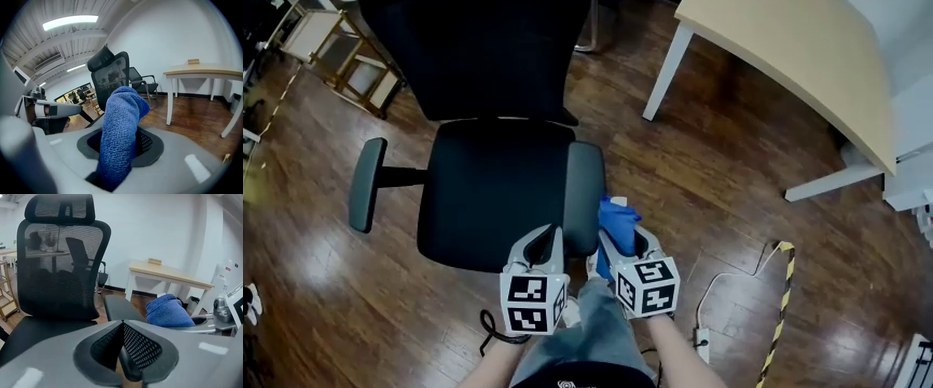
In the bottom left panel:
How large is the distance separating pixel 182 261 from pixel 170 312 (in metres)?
1.876

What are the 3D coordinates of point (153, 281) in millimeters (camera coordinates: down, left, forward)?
(-183, -669, 1747)

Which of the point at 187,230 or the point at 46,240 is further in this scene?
the point at 187,230

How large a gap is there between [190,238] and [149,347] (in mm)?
2109

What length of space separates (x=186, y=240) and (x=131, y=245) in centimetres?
113.7

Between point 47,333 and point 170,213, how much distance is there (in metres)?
2.232

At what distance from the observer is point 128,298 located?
0.880 meters

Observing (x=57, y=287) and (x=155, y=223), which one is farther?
(x=155, y=223)

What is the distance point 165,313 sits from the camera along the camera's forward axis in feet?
0.499

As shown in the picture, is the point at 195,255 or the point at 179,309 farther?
the point at 195,255

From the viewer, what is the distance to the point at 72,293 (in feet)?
1.313

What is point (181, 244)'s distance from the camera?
134.6 centimetres

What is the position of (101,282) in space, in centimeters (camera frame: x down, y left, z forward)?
(-10.2, 26.6, 110.8)

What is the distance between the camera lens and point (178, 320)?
0.137 meters

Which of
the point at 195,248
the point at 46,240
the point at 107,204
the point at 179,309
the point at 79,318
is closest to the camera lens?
the point at 179,309

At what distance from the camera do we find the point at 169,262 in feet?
5.024

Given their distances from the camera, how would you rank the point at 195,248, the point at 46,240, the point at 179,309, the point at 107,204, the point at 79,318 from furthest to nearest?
the point at 195,248
the point at 107,204
the point at 79,318
the point at 46,240
the point at 179,309

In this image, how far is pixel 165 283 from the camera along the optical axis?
1.748 m

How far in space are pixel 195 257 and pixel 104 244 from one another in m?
1.912

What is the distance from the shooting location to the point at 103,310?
1.268 metres

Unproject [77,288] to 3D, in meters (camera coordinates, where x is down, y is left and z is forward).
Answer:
(-0.010, 0.216, 0.399)

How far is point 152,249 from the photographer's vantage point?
4.782 ft

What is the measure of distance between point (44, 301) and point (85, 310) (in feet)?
0.741
